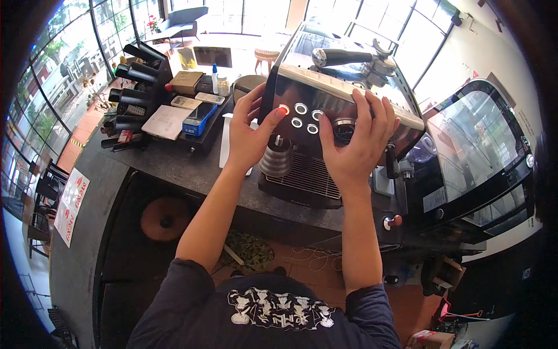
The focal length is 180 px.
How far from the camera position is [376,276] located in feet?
0.921

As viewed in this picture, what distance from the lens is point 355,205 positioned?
10.43 inches

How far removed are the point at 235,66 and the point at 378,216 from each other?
3.191 feet

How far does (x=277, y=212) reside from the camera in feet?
2.100

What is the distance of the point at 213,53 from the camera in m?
0.654

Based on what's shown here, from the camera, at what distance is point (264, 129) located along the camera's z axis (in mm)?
281

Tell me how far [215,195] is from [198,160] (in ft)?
1.436

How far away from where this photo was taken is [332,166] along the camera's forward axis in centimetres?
25.9

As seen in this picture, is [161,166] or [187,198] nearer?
[161,166]

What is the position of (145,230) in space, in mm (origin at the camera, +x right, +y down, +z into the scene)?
(-636, 264, 683)

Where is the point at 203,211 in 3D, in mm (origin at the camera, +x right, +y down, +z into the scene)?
(-130, 64, 305)

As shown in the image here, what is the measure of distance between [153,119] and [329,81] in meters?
0.744

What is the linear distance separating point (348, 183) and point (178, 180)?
2.099ft

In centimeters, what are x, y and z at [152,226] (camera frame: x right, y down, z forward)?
(-59.8, 24.1, 69.8)

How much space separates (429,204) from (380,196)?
0.245 meters

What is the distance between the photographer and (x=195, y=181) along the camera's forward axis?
65.3cm

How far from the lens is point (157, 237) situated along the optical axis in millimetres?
712

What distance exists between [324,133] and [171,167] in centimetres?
65.6

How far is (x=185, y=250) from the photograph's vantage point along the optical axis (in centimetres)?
30.3
